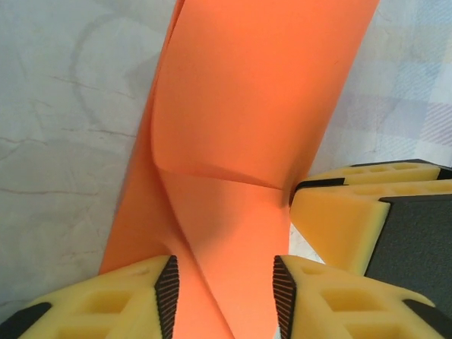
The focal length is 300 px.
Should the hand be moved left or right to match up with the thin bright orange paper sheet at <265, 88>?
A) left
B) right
B)
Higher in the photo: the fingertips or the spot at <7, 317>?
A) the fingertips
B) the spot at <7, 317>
A)
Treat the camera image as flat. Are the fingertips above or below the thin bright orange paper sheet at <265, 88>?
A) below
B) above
A)
